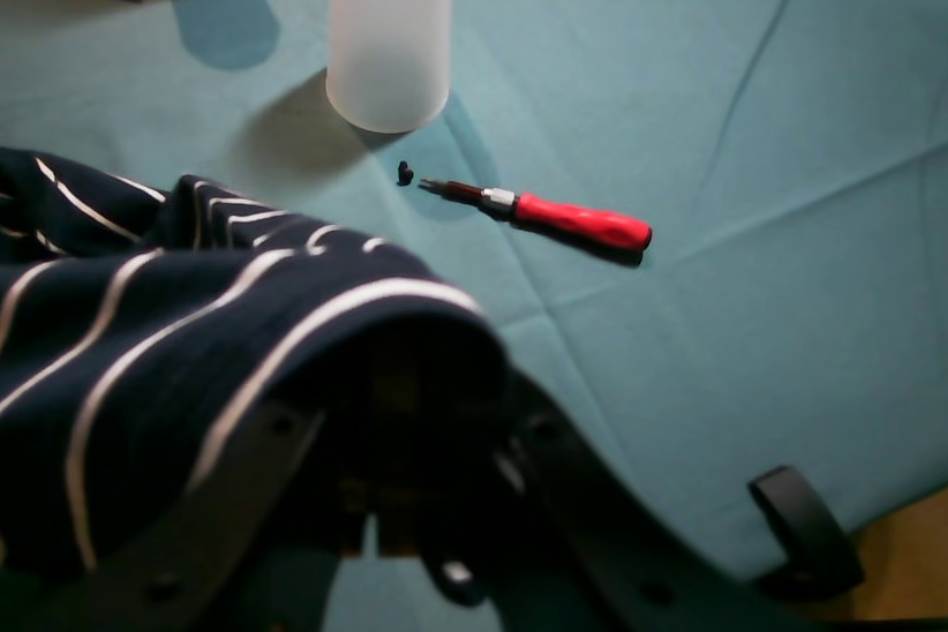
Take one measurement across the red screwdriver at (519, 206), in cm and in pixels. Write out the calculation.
Physical size: about 14.3 cm
Opposite edges: (421, 182), (649, 239)
Size in pixels = sqrt((649 - 421)^2 + (239 - 182)^2) = 235 px
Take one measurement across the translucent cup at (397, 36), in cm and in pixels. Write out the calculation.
Physical size: about 7.4 cm
Opposite edges: (328, 36), (450, 37)
Size in pixels = sqrt((450 - 328)^2 + (37 - 36)^2) = 122 px
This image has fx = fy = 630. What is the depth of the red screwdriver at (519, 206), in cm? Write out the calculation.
Depth = focal length * physical size / size in pixels = 630 * 14.3 / 235 = 38.3 cm
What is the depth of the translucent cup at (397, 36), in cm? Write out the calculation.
Depth = focal length * physical size / size in pixels = 630 * 7.4 / 122 = 38.2 cm
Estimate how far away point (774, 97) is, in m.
0.44
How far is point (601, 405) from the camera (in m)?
0.35
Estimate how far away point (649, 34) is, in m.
0.46
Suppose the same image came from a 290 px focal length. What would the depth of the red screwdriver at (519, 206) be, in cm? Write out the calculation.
Depth = focal length * physical size / size in pixels = 290 * 14.3 / 235 = 17.6 cm
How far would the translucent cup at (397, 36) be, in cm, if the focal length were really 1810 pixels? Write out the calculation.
Depth = focal length * physical size / size in pixels = 1810 * 7.4 / 122 = 109.8 cm
